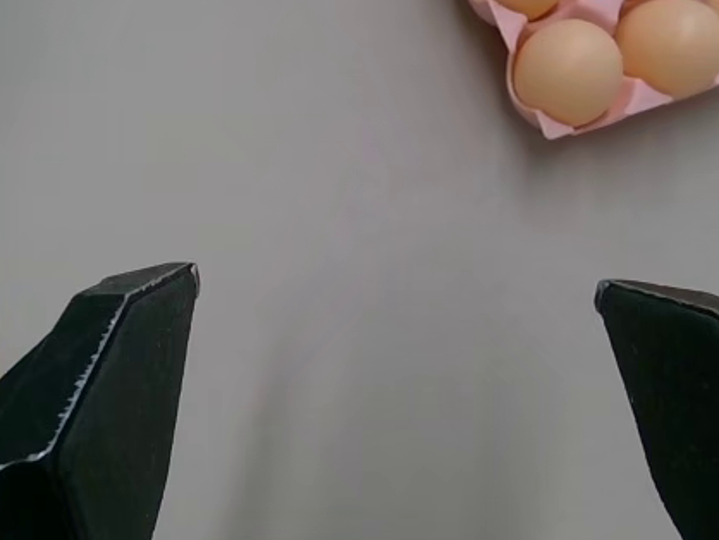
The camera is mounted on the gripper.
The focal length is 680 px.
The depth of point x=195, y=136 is 23.5 cm.
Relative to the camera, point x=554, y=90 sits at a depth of 23.4 cm.
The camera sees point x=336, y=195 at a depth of 23.8 cm.
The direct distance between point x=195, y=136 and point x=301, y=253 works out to 5.6 cm.
